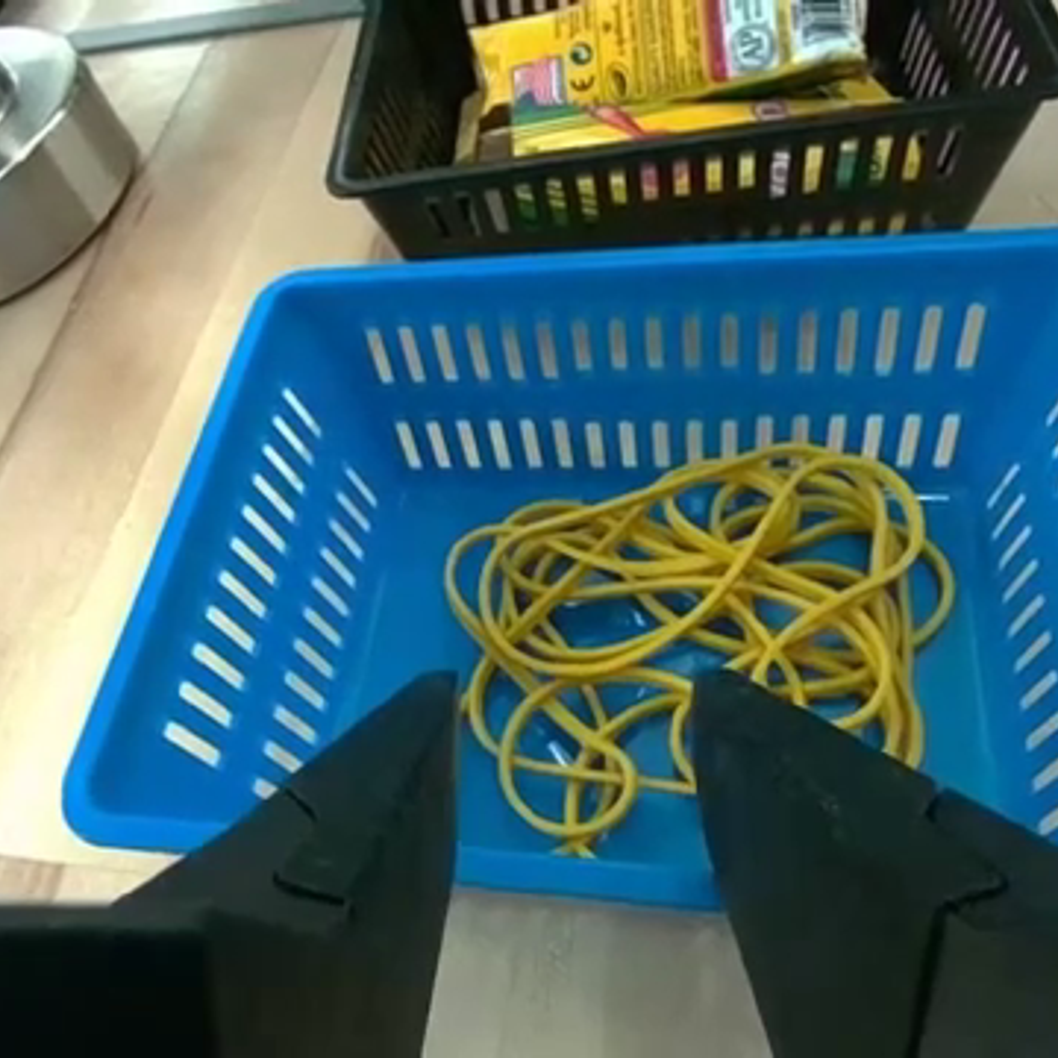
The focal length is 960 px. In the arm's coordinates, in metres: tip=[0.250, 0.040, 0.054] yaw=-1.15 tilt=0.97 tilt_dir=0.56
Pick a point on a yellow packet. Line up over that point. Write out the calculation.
Yellow packet: pixel (612, 48)
Where the gripper would land: (633, 869)
Offset right in the image ≈ 0.015 m, ignoring height (the point only appears left of the landing spot because of the viewpoint)
Offset up in the image ≈ 0.182 m
Image right, in the arm's axes = (cos(yaw), sin(yaw)) = (cos(-1.15), sin(-1.15)) = (0.408, -0.913)
Image up, in the arm's axes = (-sin(yaw), cos(yaw)) = (0.913, 0.408)
Move = offset right · image right + offset up · image up = 0.015 · (0.408, -0.913) + 0.182 · (0.913, 0.408) = (0.172, 0.061) m
New position = tip + move = (0.250, 0.040) + (0.172, 0.061) = (0.422, 0.101) m
Distance to move = √(0.172² + 0.061²) = 0.182 m
Lined up before moving (within 0.02 m)? 0.182 ≥ 0.02, so no
